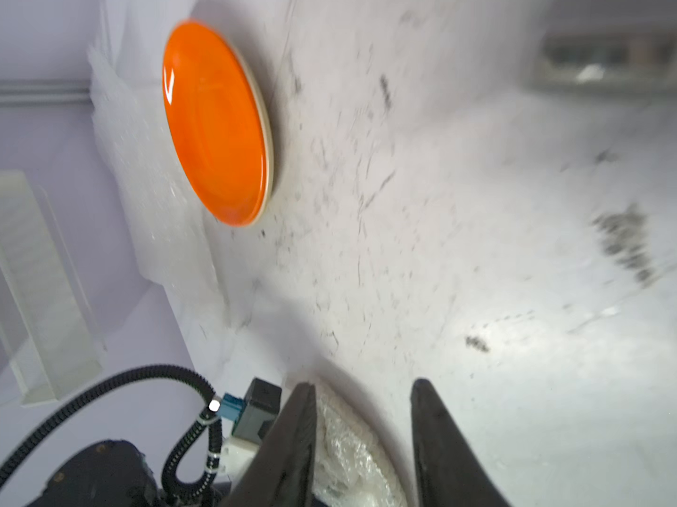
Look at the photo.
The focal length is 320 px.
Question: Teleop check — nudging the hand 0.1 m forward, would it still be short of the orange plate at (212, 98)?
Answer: Yes

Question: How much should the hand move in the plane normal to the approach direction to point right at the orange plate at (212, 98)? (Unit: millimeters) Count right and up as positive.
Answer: [-124, 56]

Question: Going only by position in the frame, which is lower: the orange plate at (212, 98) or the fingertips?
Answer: The fingertips

